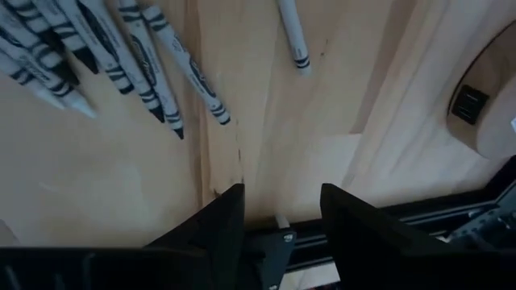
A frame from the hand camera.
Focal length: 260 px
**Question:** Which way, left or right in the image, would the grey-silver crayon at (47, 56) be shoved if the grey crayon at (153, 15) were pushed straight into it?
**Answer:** left

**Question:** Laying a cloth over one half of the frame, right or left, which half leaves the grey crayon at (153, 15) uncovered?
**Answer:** right

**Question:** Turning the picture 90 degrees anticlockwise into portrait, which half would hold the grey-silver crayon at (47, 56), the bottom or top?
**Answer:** bottom

